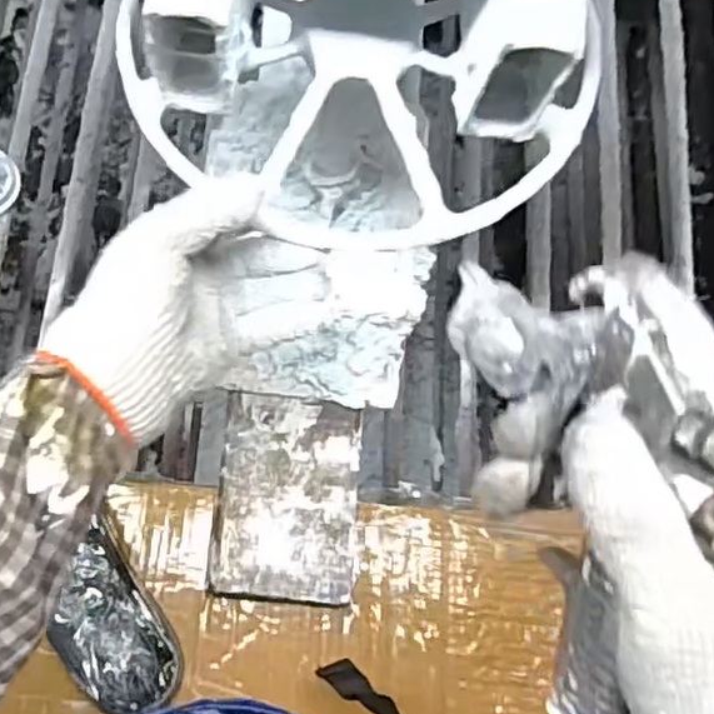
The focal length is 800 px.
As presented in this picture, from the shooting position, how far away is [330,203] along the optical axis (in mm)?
625

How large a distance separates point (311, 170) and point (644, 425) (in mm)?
411

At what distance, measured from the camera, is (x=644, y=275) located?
0.271 m

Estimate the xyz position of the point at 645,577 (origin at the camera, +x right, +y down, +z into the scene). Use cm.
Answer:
(8.1, 6.5, 24.6)

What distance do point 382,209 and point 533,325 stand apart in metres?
0.374

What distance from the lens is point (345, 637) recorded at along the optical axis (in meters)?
0.615

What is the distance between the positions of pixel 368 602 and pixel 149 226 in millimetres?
376

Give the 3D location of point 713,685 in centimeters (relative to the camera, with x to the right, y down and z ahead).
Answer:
(9.9, 9.5, 24.3)

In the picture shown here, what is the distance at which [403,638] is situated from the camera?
0.621 meters

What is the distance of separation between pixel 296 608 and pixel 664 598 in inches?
16.24

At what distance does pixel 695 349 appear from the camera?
266 mm

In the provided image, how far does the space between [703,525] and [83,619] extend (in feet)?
1.525

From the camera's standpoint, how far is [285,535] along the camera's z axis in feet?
1.986

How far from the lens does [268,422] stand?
634mm

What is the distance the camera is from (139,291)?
36.5cm

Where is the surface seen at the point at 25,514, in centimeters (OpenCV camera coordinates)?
(-14.5, 6.9, 32.6)

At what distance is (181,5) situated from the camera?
38.2 centimetres
